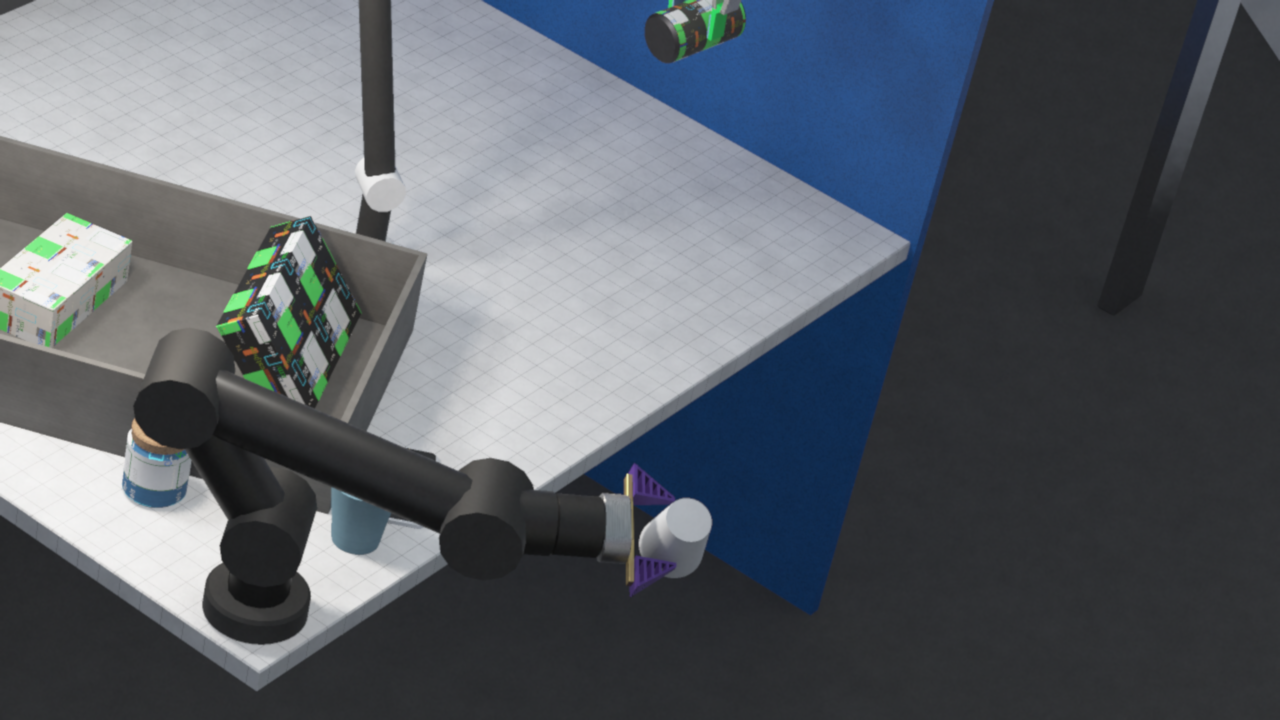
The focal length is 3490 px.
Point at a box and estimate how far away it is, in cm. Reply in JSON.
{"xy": [61, 280], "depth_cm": 422.9}
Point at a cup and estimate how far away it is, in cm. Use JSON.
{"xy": [678, 536], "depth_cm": 373.8}
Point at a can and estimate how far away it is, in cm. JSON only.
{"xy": [688, 30], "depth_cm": 437.9}
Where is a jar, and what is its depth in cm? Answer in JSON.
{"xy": [154, 471], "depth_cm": 398.0}
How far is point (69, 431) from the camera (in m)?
4.078
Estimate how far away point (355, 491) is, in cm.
371.7
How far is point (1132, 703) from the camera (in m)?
5.145
